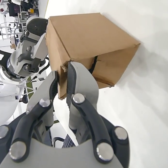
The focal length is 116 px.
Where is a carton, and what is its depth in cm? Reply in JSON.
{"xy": [89, 40], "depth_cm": 12.5}
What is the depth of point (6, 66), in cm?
25.9
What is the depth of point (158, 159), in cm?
11.8
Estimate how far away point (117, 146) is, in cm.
5.9
